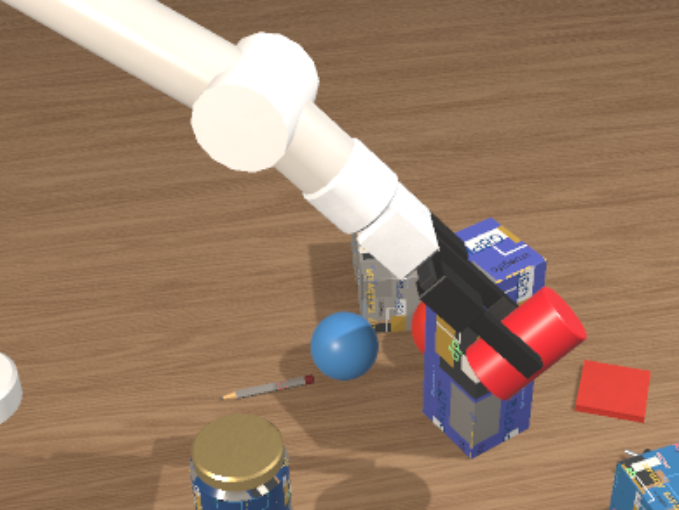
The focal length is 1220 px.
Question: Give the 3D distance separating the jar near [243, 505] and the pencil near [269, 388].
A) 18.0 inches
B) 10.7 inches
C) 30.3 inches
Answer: B

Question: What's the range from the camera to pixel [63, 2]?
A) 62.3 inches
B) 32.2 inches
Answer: B

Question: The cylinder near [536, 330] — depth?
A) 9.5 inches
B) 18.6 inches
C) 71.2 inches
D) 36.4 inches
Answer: D

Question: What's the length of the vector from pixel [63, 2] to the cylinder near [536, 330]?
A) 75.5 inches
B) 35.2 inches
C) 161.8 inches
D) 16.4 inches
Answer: D

